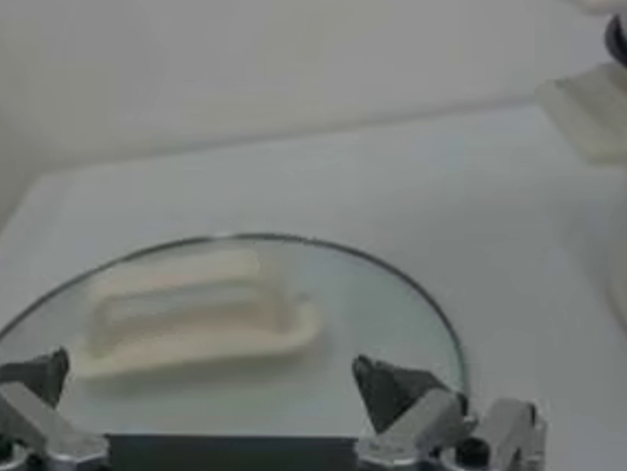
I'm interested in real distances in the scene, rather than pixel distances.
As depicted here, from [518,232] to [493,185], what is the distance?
0.063 meters

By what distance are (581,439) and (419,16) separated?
40.0 centimetres

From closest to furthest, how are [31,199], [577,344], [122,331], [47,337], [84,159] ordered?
[122,331], [577,344], [47,337], [31,199], [84,159]

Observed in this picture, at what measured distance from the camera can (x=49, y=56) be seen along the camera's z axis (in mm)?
641

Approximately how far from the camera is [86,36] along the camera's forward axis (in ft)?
2.077

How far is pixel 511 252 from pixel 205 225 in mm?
217

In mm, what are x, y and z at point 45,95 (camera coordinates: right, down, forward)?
(-257, -134, 660)

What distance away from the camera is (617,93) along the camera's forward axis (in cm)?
32.5

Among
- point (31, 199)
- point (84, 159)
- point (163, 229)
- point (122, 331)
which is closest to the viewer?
point (122, 331)

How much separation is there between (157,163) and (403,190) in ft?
0.767

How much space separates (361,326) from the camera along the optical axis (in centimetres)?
42.9

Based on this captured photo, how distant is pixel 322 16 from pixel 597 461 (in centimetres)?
42.5

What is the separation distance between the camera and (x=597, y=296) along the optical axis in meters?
0.434

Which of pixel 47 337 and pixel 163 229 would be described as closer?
pixel 47 337

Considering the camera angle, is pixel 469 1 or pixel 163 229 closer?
pixel 163 229

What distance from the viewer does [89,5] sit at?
2.034 feet

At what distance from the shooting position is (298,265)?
48.6 centimetres

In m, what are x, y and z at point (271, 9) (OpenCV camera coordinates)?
(-0.037, -0.198, 0.629)

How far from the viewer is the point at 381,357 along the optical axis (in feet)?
1.335

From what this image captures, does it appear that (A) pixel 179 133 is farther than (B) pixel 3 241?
Yes

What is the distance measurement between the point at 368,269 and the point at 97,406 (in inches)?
7.45

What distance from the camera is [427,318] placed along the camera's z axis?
0.430 m

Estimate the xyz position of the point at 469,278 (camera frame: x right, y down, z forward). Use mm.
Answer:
(92, 25, 461)
